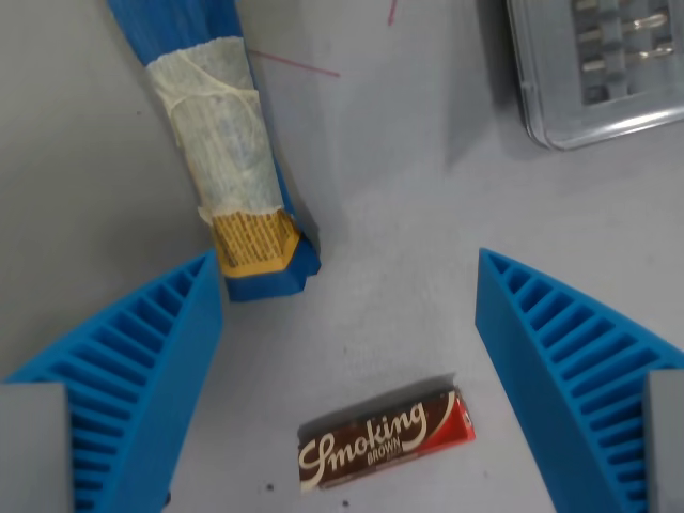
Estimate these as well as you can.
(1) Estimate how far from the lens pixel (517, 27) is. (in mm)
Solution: Pixel (517, 27) sits about 214 millimeters away.
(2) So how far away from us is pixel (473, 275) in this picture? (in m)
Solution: Approximately 0.26 meters.
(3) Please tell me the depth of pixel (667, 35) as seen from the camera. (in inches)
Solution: Its depth is about 8 inches.
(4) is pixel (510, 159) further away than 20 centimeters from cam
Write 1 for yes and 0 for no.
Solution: 1
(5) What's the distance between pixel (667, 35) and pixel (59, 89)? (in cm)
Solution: 21 centimeters or so.
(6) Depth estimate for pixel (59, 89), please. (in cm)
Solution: It's 23 centimeters away.
